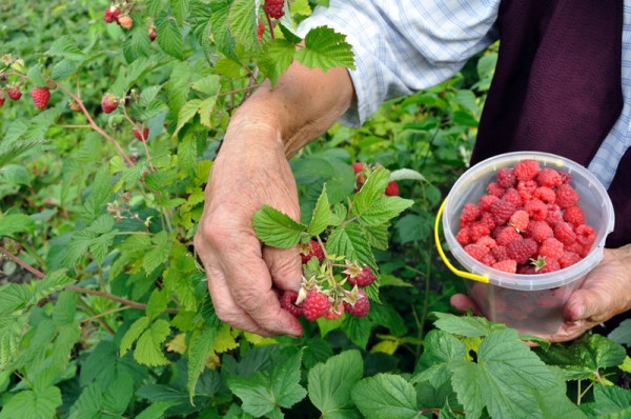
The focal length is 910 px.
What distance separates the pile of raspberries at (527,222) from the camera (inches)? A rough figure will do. Approximately 27 inches.
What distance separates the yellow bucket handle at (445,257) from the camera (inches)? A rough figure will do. Approximately 27 inches.
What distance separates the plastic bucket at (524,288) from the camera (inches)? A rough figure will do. Approximately 27 inches.
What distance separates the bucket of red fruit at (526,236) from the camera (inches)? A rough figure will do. Approximately 27 inches.
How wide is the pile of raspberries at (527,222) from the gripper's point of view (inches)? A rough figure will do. My estimate is 4 inches.
